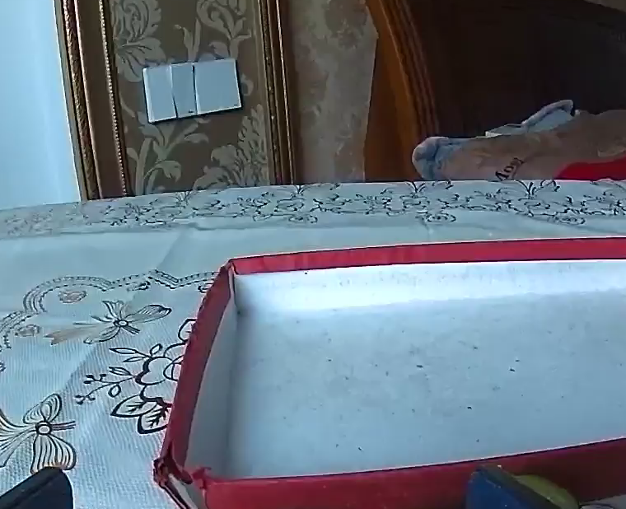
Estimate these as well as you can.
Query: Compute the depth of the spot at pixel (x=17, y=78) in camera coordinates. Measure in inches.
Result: Somewhere near 32.9 inches.
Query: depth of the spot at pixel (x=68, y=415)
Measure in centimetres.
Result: 27.4 centimetres or so.
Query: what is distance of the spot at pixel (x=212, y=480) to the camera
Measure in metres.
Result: Roughly 0.178 metres from the viewpoint.
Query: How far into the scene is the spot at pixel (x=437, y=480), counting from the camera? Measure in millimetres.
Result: 181 millimetres, roughly.
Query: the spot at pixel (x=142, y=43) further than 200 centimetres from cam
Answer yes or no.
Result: no
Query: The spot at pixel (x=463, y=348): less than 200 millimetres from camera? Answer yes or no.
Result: no
